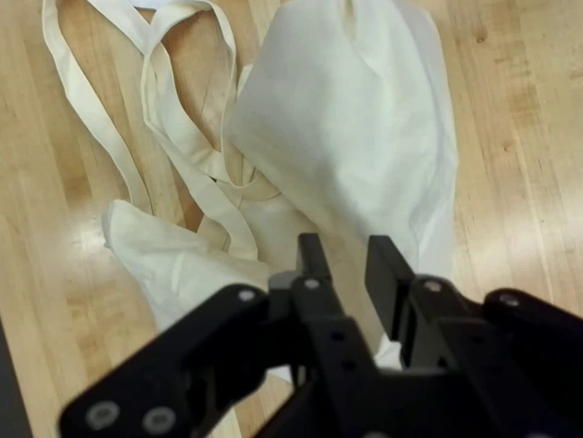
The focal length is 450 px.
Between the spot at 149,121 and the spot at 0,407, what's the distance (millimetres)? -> 1548 millimetres
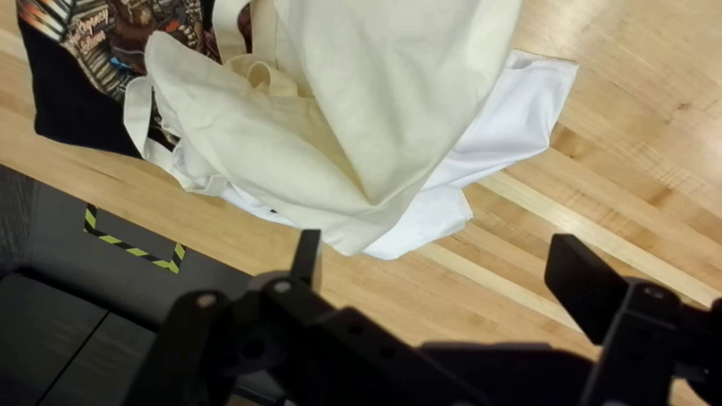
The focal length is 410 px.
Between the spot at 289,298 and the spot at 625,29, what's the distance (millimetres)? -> 413 millimetres
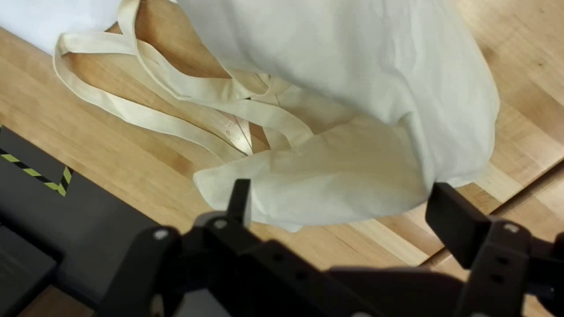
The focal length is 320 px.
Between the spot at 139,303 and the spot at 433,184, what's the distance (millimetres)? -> 135 millimetres
